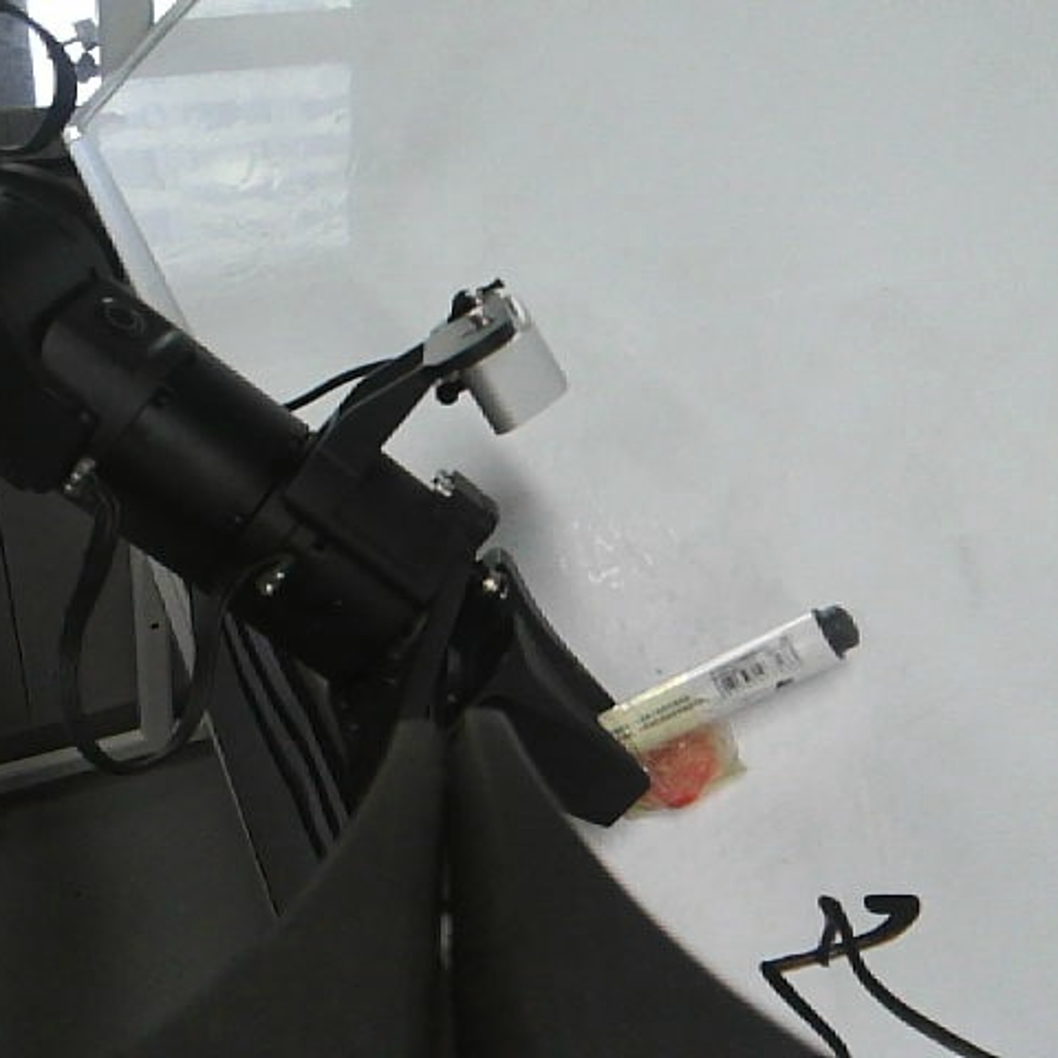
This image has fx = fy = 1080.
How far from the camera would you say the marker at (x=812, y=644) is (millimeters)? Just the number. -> 312
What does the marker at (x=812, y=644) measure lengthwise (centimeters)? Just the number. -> 7.6
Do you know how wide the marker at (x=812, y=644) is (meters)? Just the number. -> 0.016
